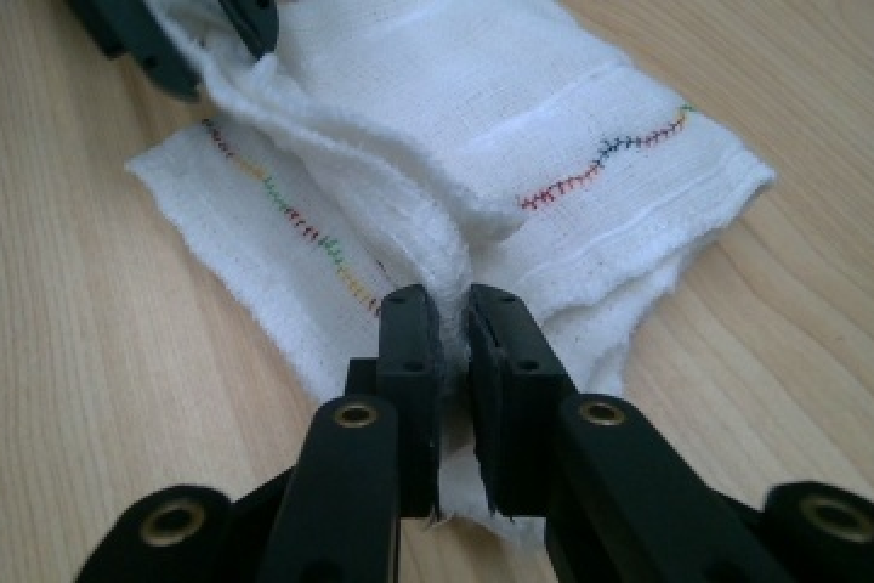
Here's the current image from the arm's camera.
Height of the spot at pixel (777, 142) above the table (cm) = 0.0
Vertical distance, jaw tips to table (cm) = 3.1
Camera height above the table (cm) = 13.4
